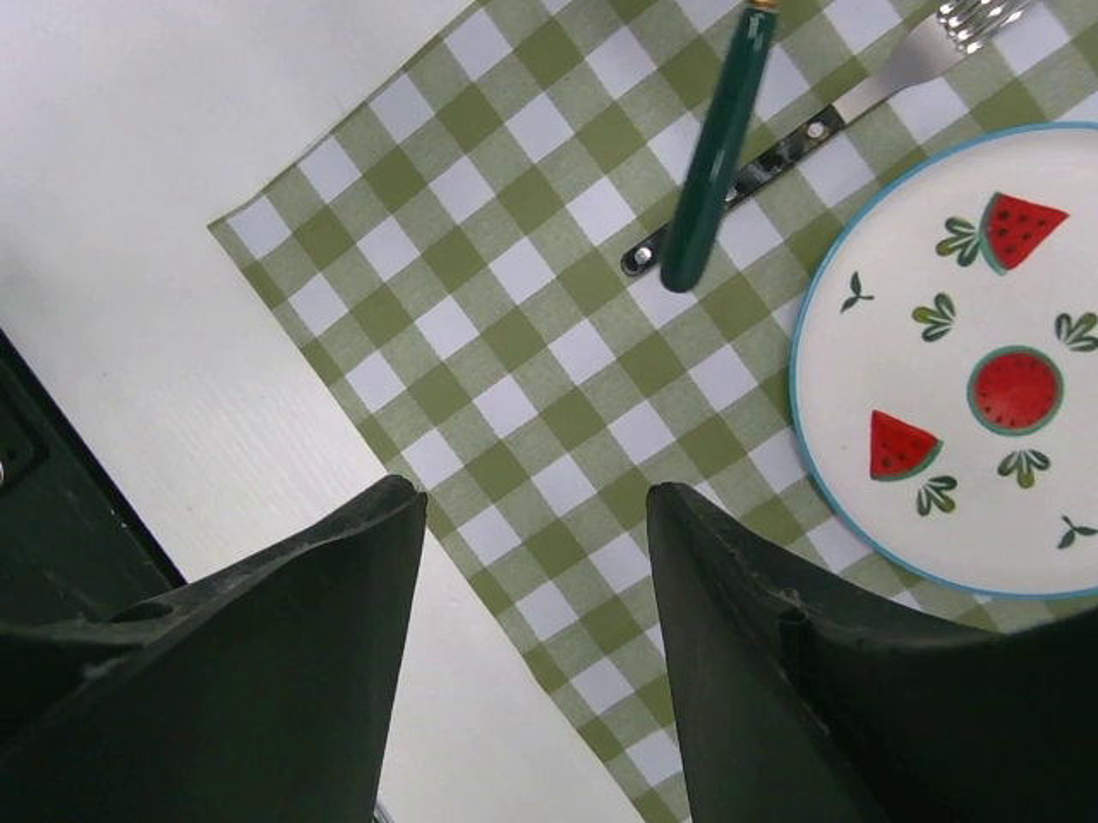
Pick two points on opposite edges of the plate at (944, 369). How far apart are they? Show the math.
Physical size ≈ 18.9 cm
Opposite edges: (944, 155), (944, 582)
Size in pixels = 582 − 155 = 427 px
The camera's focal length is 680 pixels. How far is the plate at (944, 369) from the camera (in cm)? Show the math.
Depth = focal length × physical size / size in pixels = 680 × 18.9 / 427 = 30.1 cm
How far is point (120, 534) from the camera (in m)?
0.386
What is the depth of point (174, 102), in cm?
34.8
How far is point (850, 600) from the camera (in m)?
0.078
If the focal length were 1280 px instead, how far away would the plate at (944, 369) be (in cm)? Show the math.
Depth = focal length × physical size / size in pixels = 1280 × 18.9 / 427 = 56.7 cm
